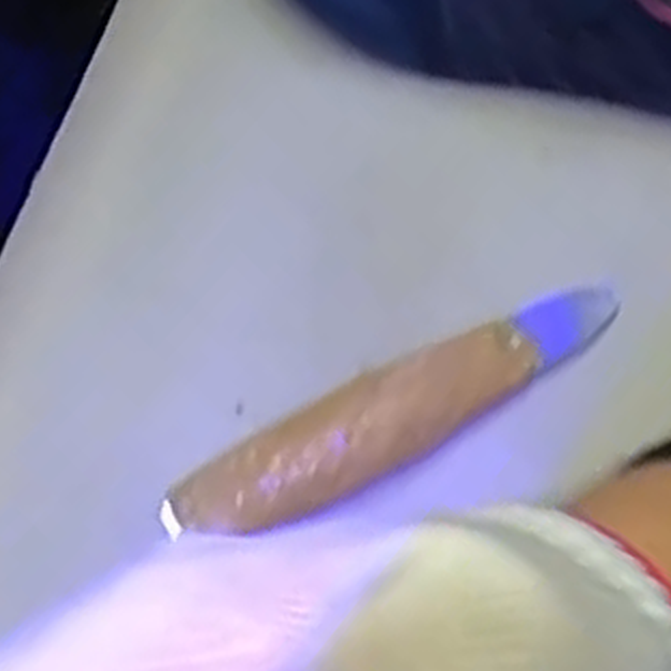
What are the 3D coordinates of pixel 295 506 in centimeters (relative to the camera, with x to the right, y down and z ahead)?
(-1.2, 5.4, 39.6)

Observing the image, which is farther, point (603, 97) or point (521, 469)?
point (603, 97)

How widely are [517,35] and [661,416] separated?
0.147 m

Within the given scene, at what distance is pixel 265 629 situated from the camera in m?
0.170

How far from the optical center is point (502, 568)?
0.171m

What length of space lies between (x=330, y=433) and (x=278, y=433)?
0.017m

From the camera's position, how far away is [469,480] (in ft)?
1.353

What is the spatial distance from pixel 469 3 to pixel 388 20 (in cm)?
3.5

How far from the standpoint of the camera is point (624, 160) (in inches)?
18.17

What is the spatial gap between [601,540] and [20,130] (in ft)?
1.344

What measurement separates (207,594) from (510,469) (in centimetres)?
25.4

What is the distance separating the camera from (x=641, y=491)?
0.874ft

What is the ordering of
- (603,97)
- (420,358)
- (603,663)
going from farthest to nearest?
(603,97) > (420,358) > (603,663)

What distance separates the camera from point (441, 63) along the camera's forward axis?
468mm

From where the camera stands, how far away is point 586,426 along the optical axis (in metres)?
0.427

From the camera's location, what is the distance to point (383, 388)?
408mm

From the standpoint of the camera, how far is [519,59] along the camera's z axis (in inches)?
17.92

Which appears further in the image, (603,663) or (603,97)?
(603,97)

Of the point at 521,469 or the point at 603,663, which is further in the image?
the point at 521,469

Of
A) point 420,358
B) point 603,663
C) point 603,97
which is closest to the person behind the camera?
point 603,663

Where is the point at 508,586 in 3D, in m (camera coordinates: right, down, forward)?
(0.024, 0.034, 0.168)

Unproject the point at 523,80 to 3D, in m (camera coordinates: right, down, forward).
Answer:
(0.071, -0.096, 0.461)

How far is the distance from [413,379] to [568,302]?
0.067 m
